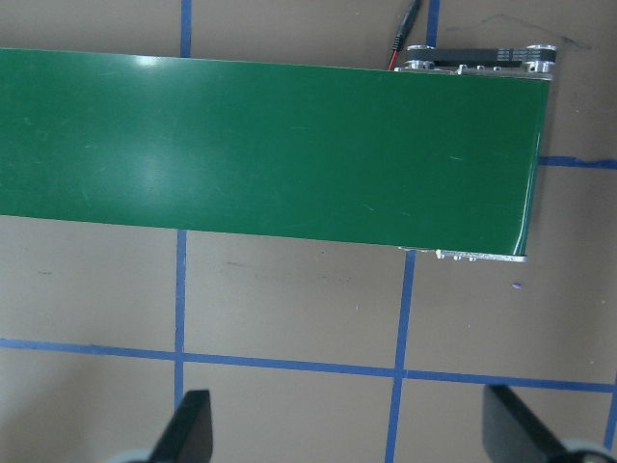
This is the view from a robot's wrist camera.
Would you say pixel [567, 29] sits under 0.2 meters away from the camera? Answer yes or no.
No
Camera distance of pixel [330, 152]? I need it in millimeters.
391
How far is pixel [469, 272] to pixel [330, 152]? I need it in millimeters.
203
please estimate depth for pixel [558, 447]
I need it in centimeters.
11.0
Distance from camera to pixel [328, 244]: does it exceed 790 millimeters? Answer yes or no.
No
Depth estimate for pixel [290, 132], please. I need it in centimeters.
38.9
